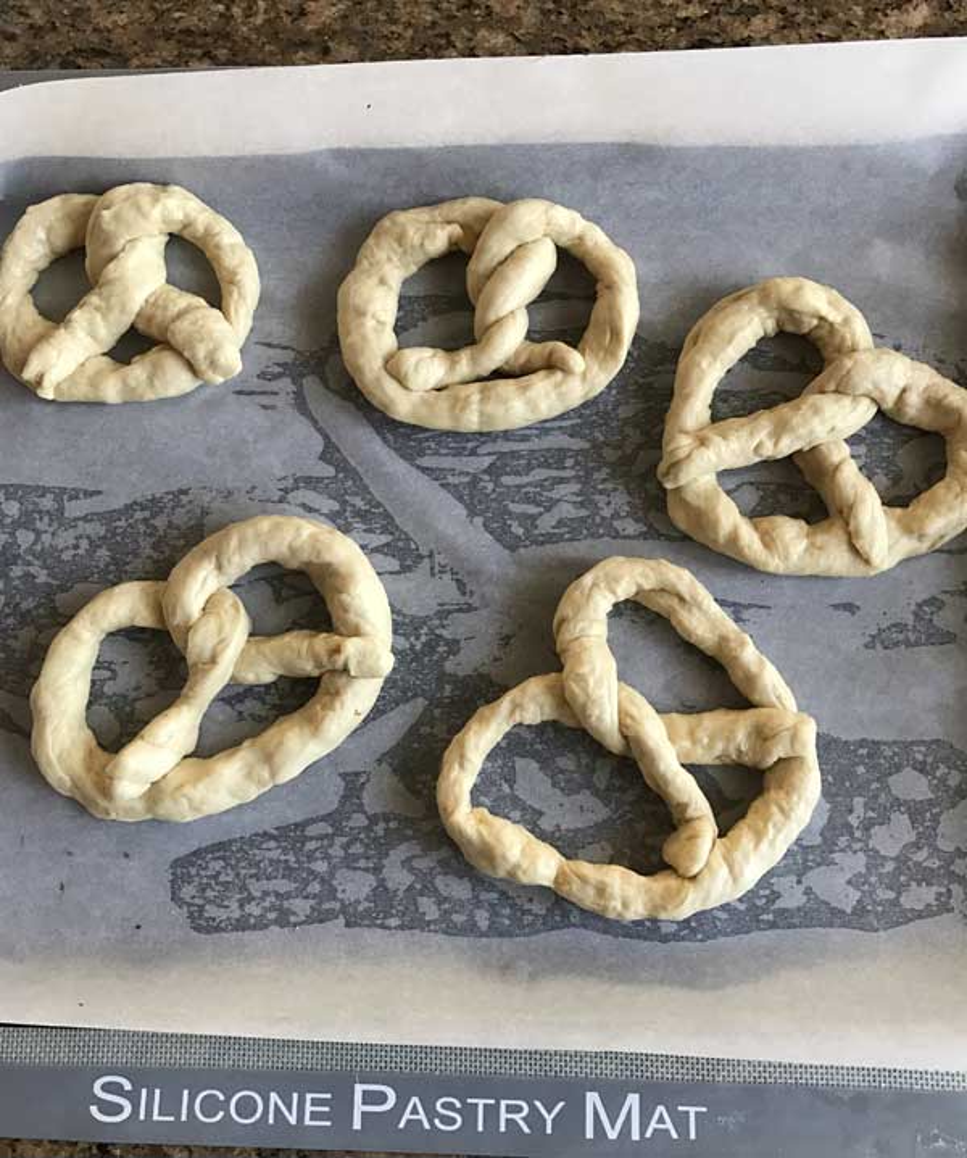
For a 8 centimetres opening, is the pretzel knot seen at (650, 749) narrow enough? no
